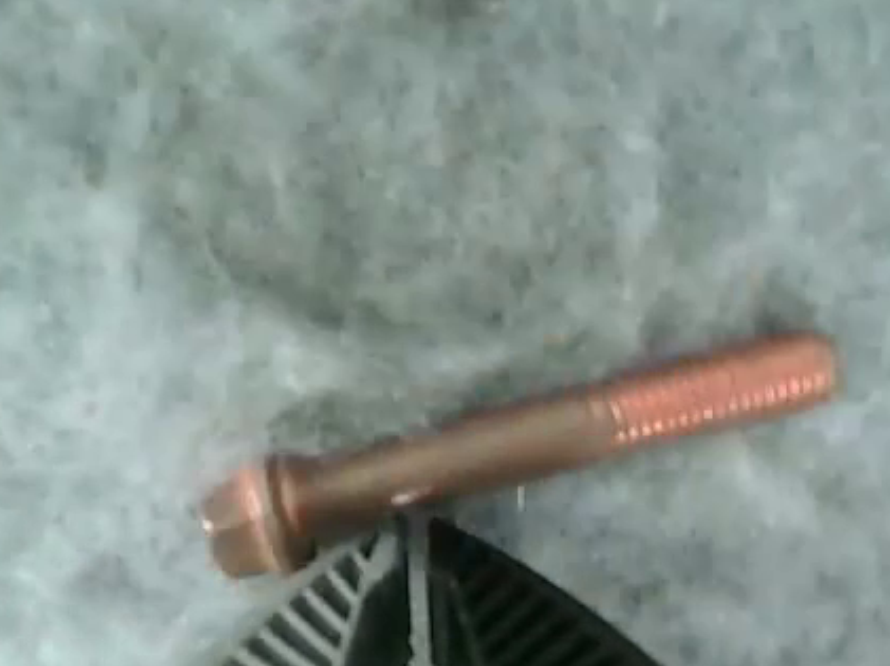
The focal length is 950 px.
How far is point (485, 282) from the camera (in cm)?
12.3
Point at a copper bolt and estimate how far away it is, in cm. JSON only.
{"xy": [512, 442], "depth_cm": 12.2}
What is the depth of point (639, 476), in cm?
13.1
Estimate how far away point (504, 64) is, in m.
0.115
